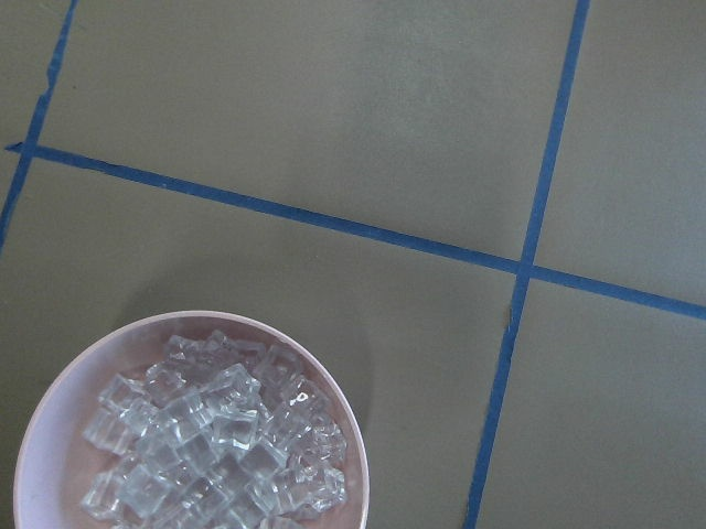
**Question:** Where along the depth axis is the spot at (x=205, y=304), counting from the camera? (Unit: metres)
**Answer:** 0.394 metres

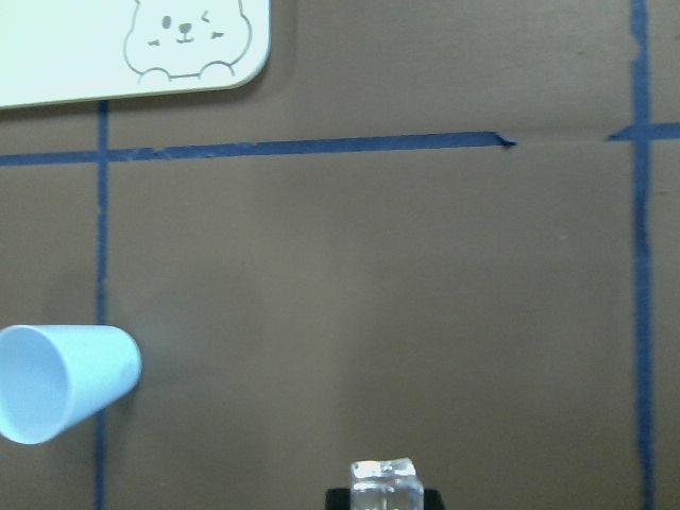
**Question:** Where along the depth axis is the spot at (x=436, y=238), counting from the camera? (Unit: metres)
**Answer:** 0.331 metres

